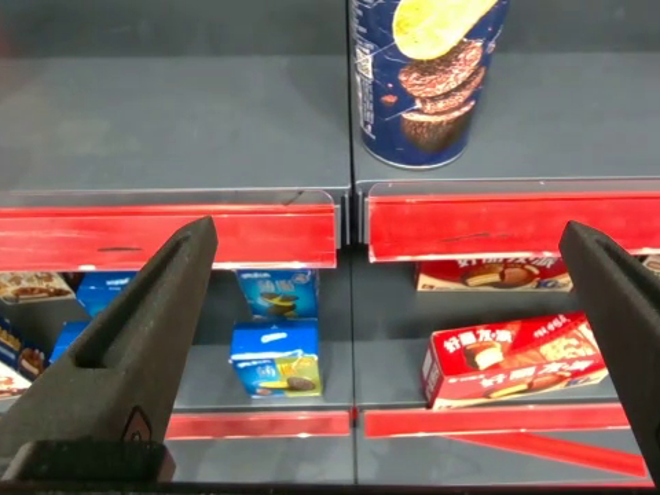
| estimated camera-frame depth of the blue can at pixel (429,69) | 20.8 centimetres |
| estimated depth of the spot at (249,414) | 53.7 centimetres |
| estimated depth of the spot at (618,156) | 25.1 centimetres |
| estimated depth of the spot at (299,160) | 26.9 centimetres |
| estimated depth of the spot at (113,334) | 8.6 centimetres |
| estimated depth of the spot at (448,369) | 46.4 centimetres |
